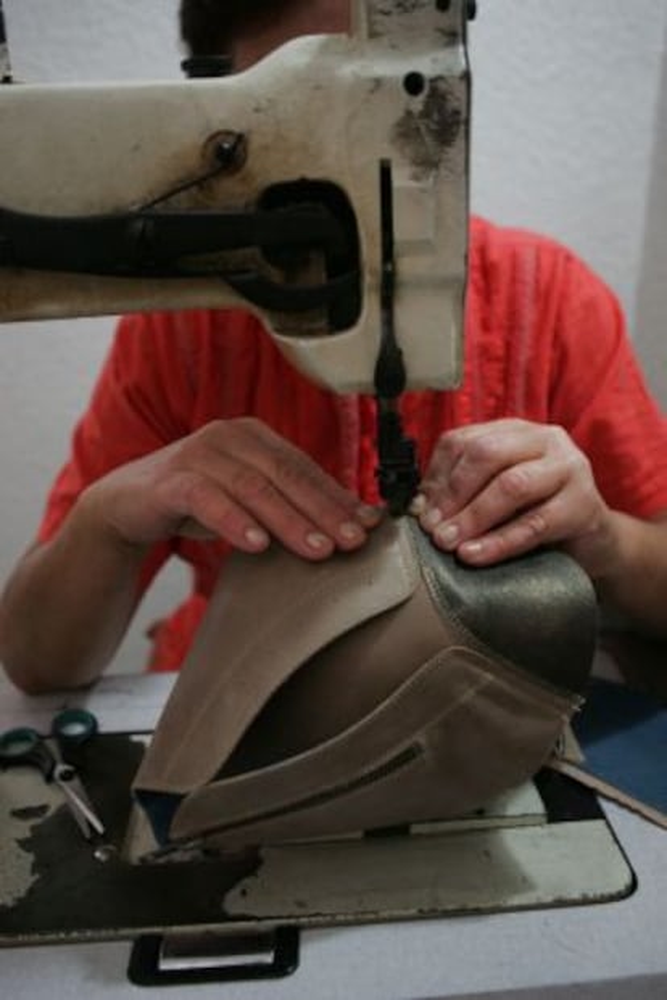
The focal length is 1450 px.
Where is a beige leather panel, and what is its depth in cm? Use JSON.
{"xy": [265, 646], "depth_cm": 76.8}
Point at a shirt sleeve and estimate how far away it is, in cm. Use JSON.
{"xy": [121, 422], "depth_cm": 107.7}
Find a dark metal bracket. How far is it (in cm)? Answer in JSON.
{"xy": [213, 957], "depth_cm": 73.6}
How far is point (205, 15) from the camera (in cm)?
87.9
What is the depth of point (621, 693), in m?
0.943
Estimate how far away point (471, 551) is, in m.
0.765
